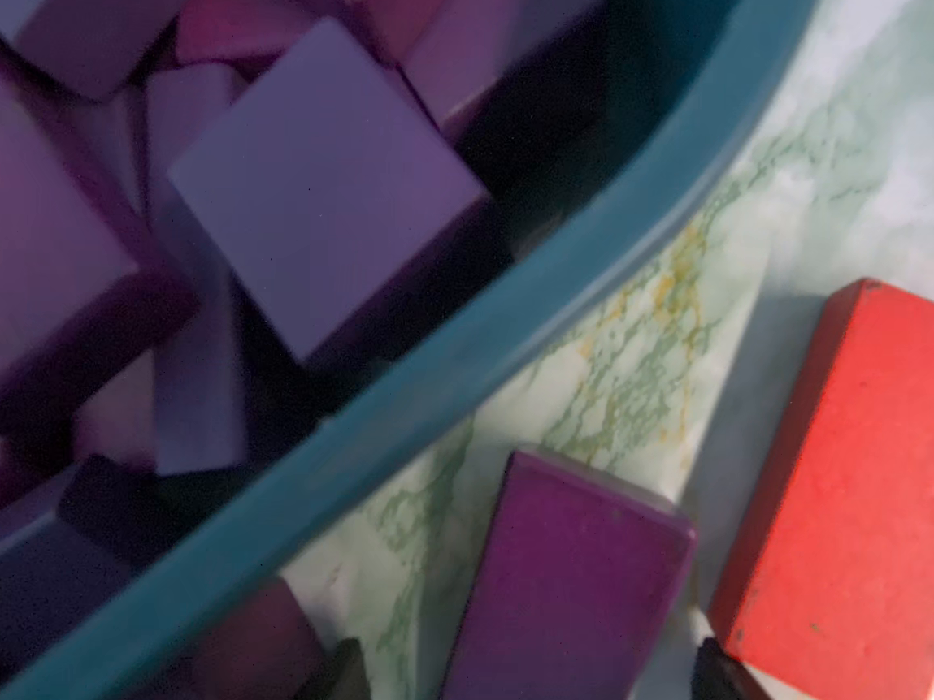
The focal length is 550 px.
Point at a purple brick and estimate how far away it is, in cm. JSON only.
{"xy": [581, 576], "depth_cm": 8.4}
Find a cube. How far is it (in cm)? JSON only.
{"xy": [857, 546], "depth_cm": 8.3}
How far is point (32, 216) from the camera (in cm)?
7.0
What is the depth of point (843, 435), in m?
0.084
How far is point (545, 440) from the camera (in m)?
0.104
